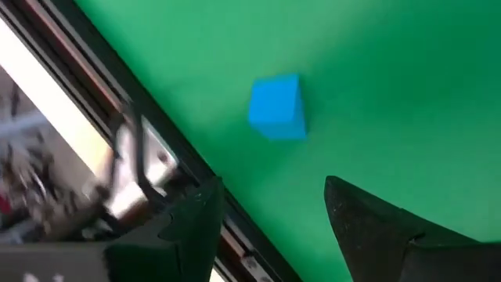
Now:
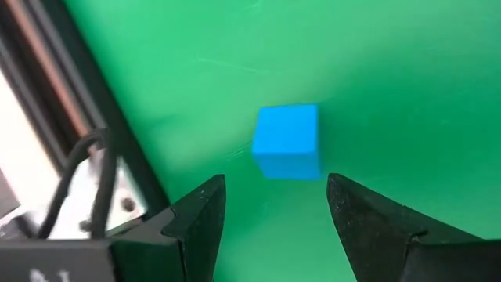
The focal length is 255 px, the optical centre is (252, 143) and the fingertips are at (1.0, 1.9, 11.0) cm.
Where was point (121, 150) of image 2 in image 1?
[145, 112]
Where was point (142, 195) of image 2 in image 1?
[172, 149]
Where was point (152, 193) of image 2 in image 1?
[180, 146]
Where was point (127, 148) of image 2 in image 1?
[149, 109]
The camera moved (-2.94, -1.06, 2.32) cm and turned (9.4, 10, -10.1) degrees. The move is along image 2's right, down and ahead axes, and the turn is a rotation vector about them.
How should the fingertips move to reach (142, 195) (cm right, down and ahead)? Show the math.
Same point in image 1: (172, 149)
Lens distortion: small
Without the rotation = (172, 149) rotated by (-9.4, -10, 10.1) degrees = (115, 174)
Shift in x = 115 - 142 = -27 px
Pixels from centre = 115 - 252 = -137 px
Depth = (focal length * move right - pixels from centre * move ahead) / shift = (255 * (-2.94) - (-137) * 2.32) / (-27) = (-749.7 - (-317.84)) / (-27) = -431.86 / (-27) = 16.0 cm
Right of the camera = (x - centre x) * depth / focal length = (142 - 252) * 16.0 / 255 = -6.9 cm
Down from the camera = (y - centre y) * depth / focal length = (195 - 143) * 16.0 / 255 = 3.3 cm
From the fingertips = (right, down, depth) - fingertips = (-6.9, 3.3, 16.0) - (1.0, 1.9, 11.0) = (-7.9, 1.4, 5.0) cm
Is that point where the fingertips would close? no
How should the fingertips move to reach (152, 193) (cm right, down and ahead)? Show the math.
Same point in image 1: (180, 146)
Lens distortion: small
Without the rotation = (180, 146) rotated by (-9.4, -10, 10.1) degrees = (125, 172)
Shift in x = 125 - 152 = -27 px
Pixels from centre = 125 - 252 = -127 px
Depth = (focal length * move right - pixels from centre * move ahead) / shift = (255 * (-2.94) - (-127) * 2.32) / (-27) = (-749.7 - (-294.64)) / (-27) = -455.06 / (-27) = 16.9 cm
Right of the camera = (x - centre x) * depth / focal length = (152 - 252) * 16.9 / 255 = -6.6 cm
Down from the camera = (y - centre y) * depth / focal length = (193 - 143) * 16.9 / 255 = 3.3 cm
From the fingertips = (right, down, depth) - fingertips = (-6.6, 3.3, 16.9) - (1.0, 1.9, 11.0) = (-7.6, 1.4, 5.9) cm
Is that point where the fingertips would close? no
